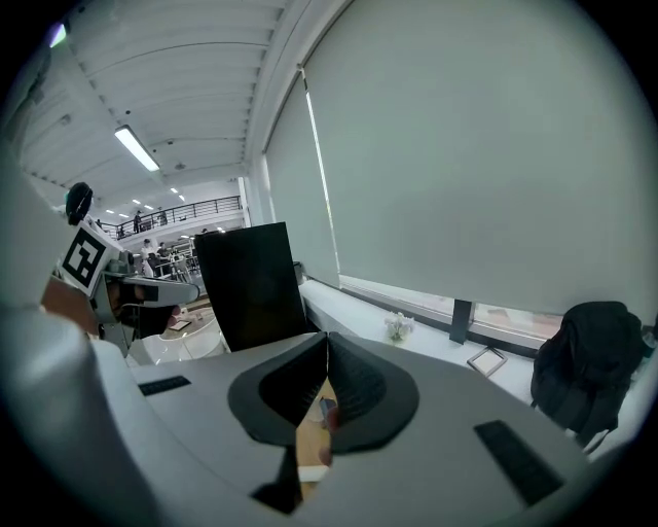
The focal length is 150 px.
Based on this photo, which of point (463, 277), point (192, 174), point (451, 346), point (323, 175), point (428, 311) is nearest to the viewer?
point (463, 277)

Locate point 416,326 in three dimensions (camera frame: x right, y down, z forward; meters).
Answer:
(0.479, 0.365, 0.737)

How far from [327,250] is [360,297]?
46.6 cm

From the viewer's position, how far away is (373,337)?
2.469 ft

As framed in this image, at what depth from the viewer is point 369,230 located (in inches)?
32.69

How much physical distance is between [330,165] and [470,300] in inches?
42.36

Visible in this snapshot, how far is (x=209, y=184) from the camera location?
17.135ft

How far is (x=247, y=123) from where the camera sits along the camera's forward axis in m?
1.829

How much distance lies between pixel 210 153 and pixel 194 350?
3.262 m

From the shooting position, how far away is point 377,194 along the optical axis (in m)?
0.719

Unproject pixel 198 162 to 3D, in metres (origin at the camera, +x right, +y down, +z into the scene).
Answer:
(-2.605, -1.957, 2.296)

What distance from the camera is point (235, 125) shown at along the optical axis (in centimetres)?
177.5

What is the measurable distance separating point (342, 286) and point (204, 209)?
7.008 metres

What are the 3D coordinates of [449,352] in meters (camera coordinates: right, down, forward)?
(0.524, 0.403, 0.512)

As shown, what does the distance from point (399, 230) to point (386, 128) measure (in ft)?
1.565

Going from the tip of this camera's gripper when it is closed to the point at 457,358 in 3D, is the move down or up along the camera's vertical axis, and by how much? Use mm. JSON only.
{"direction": "down", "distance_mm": 356}

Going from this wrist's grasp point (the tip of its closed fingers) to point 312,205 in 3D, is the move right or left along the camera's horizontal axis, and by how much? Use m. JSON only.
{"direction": "left", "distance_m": 0.135}

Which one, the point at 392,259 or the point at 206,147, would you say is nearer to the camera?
the point at 392,259

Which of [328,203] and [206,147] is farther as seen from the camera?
[206,147]

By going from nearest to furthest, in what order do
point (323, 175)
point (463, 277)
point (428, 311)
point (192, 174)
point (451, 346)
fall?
1. point (463, 277)
2. point (451, 346)
3. point (428, 311)
4. point (323, 175)
5. point (192, 174)

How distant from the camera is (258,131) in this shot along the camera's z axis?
1.847 metres

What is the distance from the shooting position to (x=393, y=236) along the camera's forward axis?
2.329ft

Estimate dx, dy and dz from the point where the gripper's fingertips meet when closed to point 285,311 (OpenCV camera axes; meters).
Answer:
(-0.194, 0.191, 0.589)

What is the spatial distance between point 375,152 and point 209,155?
3.379 meters

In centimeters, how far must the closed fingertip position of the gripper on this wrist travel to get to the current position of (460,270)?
62.7

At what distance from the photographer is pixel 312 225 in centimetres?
141.1

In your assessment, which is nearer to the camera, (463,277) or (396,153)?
(463,277)
